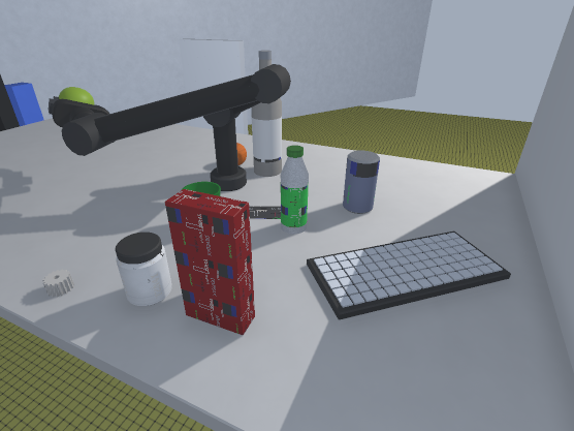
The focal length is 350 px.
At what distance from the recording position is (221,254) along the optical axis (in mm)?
413

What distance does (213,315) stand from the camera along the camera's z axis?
47.7 cm

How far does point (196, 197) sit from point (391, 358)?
1.028 ft

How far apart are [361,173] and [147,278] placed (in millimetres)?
442

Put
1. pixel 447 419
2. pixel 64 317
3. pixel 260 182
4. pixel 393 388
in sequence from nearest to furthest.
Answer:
pixel 447 419, pixel 393 388, pixel 64 317, pixel 260 182

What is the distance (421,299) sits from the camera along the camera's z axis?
1.740 ft

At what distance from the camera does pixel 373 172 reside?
703mm

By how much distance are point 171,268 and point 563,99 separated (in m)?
0.80

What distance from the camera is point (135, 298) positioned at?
50.1 cm

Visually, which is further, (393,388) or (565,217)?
(565,217)

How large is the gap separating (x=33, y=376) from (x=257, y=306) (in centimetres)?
125.4

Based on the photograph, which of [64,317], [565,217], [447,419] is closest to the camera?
[447,419]

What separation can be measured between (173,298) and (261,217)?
0.27 meters

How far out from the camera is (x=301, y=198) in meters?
0.65

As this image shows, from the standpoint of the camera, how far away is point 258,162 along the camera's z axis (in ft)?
2.96

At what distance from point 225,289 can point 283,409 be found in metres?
0.15

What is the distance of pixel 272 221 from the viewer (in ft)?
2.37

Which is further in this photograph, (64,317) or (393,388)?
(64,317)

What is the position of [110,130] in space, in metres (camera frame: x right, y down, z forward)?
(-0.347, -0.166, 0.672)

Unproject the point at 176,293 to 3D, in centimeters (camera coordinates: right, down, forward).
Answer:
(-17.3, 12.0, 54.1)

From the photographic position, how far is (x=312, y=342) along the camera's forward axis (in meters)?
0.47

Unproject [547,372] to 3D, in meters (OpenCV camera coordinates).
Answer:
(0.313, 0.188, 0.432)
